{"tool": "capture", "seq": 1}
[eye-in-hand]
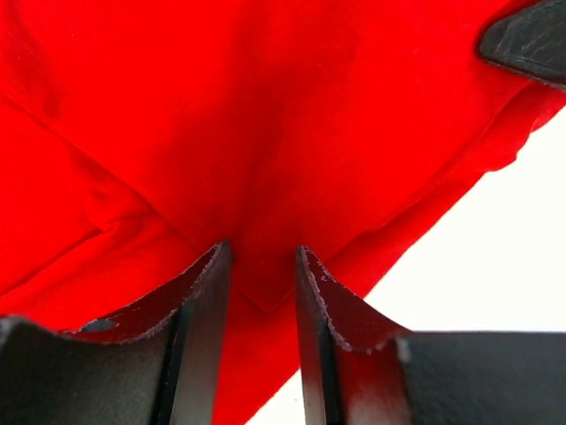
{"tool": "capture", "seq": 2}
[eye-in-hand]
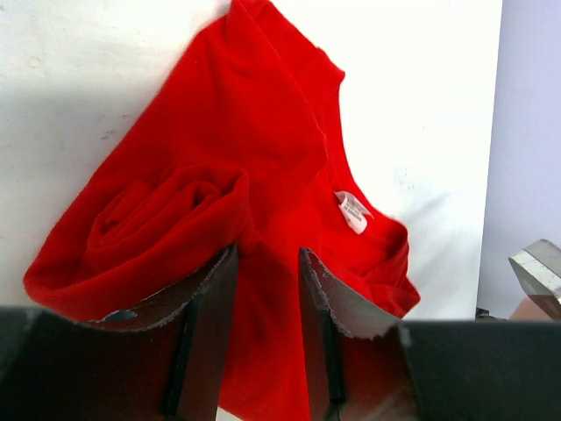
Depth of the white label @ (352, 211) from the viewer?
Depth: 0.236 metres.
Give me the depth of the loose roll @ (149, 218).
About 0.130 metres from the camera.
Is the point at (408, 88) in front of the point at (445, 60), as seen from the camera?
Yes.
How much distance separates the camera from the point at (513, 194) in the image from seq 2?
0.591 metres or so.
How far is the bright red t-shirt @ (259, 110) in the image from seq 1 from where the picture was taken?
0.141 metres.
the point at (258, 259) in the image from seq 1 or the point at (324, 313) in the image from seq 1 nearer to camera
The nearer one is the point at (324, 313) in the image from seq 1.
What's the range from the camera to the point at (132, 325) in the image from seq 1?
That's 0.074 metres.
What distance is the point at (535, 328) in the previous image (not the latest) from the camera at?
Estimated at 0.217 metres.
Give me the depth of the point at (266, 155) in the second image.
0.162 metres or so.
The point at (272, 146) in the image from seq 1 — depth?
Estimated at 0.144 metres.
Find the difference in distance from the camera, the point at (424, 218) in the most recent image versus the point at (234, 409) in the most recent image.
Approximately 0.206 metres.
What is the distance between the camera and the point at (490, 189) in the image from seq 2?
Around 0.612 metres.
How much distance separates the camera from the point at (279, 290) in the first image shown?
0.159 metres.
